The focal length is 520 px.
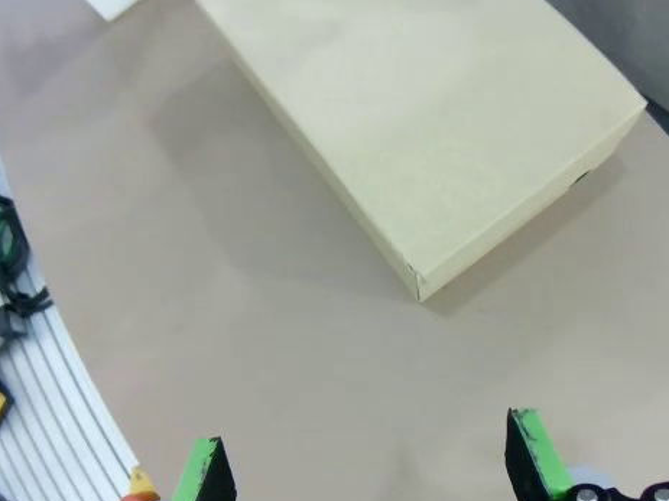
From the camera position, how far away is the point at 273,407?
44.6 centimetres

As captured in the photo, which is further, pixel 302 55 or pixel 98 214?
pixel 98 214

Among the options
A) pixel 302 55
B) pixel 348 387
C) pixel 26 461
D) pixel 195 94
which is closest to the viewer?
pixel 302 55

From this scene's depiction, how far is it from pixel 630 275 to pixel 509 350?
0.427 feet

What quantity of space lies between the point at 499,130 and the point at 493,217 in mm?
62

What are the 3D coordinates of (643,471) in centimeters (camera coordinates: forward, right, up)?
(37.4, 26.5, -19.3)

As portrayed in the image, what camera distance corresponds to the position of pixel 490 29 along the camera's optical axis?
359mm

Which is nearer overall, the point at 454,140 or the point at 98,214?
the point at 454,140

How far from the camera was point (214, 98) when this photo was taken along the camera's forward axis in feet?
1.736

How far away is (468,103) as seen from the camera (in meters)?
0.348

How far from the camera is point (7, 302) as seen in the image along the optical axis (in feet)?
2.193

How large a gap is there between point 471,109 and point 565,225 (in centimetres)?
15.9

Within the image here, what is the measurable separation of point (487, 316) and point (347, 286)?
12.3 cm

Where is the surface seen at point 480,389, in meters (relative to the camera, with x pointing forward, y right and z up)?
(0.418, 0.121, -0.116)

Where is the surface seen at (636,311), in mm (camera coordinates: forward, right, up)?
(406, 262, -53)

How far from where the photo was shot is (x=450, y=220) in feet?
1.091

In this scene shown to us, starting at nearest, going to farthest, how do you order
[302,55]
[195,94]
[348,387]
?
[302,55]
[348,387]
[195,94]

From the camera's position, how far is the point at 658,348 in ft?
1.297

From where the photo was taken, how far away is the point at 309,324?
457mm

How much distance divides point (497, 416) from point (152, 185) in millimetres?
397

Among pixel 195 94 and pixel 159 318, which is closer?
pixel 159 318

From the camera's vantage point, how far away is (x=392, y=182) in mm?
345

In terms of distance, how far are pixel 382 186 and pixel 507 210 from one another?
3.30 inches
